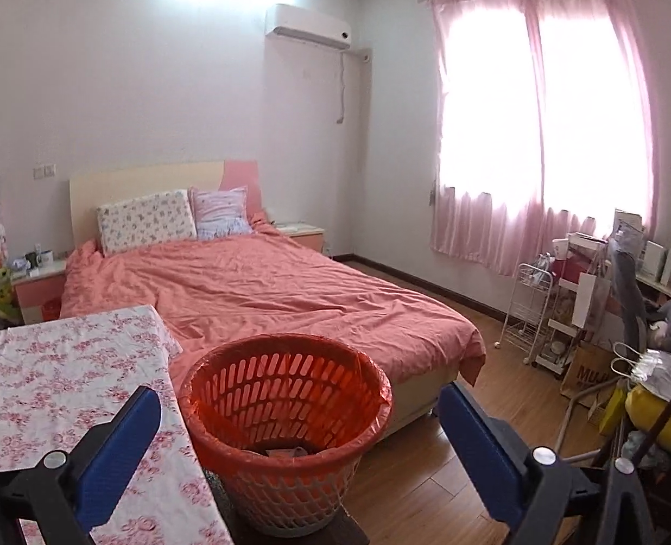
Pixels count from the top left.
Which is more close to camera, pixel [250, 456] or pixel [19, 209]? pixel [250, 456]
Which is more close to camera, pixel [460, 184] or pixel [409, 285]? pixel [460, 184]
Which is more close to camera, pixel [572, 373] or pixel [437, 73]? pixel [572, 373]
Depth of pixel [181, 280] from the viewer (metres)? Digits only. 1.44
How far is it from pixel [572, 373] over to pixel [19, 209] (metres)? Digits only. 3.58
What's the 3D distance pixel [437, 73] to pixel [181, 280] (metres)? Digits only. 2.50
